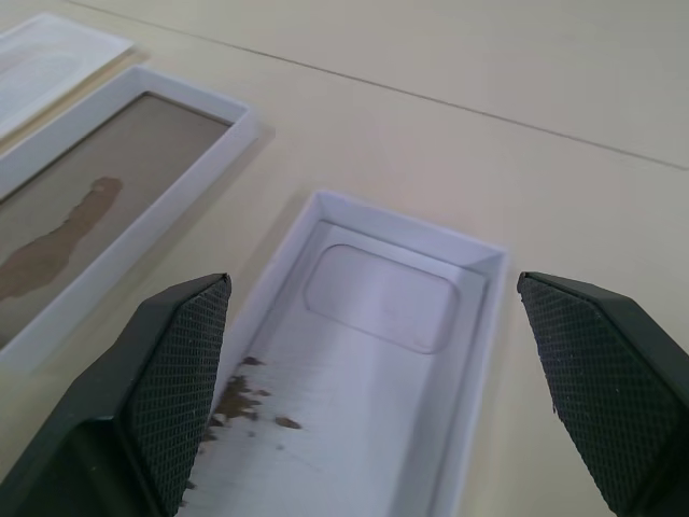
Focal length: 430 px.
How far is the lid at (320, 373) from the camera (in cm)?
16.4
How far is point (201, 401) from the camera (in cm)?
7.9
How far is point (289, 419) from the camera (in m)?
0.165
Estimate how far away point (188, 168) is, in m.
0.241
